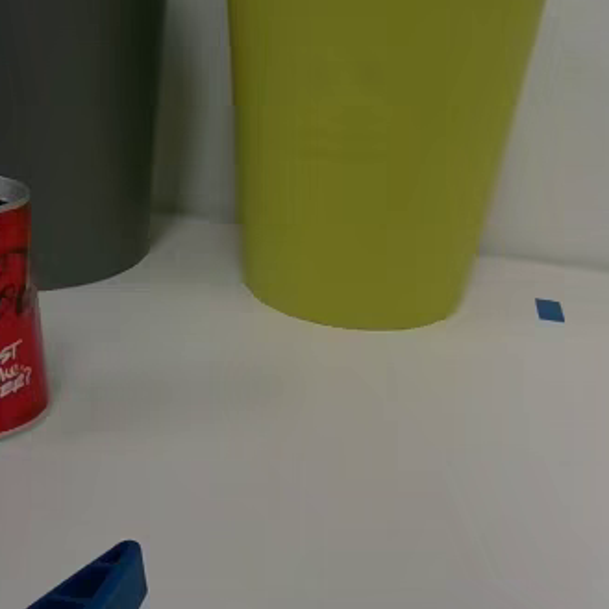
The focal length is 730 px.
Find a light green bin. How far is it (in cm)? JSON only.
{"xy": [374, 111], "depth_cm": 39.3}
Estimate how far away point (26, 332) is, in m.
0.305
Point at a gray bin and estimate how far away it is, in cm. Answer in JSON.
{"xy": [62, 67], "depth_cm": 39.6}
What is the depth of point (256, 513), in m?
0.298
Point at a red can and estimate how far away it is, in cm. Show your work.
Pixel: (4, 308)
Opposite edges: (11, 180), (11, 432)
Size in pixels = 432 - 180 = 252 px
Actual size: about 10.8 cm
Distance from the camera = focal length * actual size / size in pixels = 730 * 10.8 / 252 = 31.3 cm
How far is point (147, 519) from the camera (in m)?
0.285
